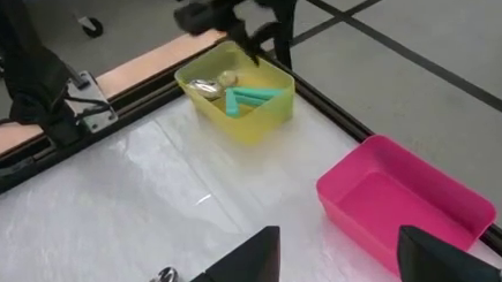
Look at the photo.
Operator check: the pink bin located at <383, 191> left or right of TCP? Confirmed: right.
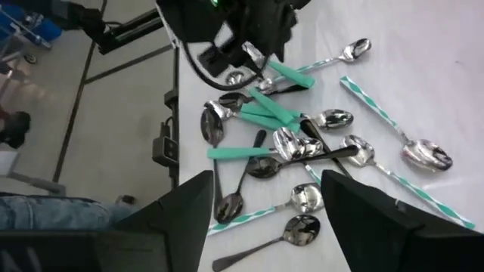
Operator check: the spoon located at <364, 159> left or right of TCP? Confirmed: right.
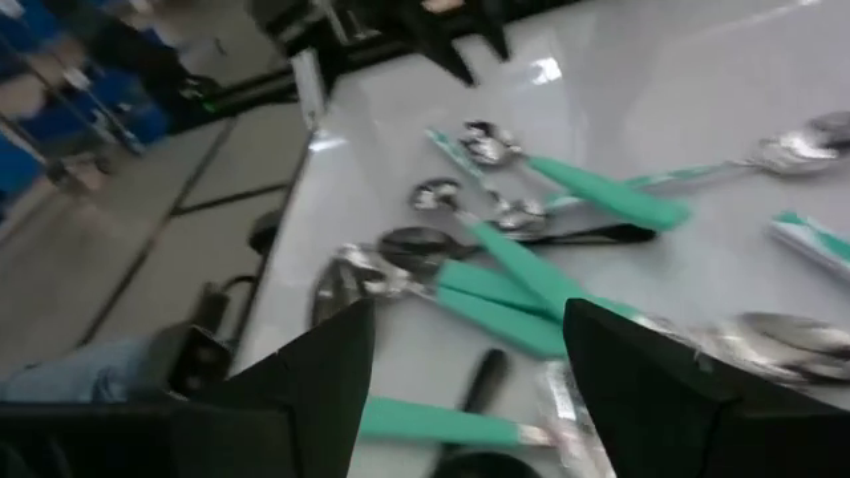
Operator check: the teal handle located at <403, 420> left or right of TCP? Confirmed: left.
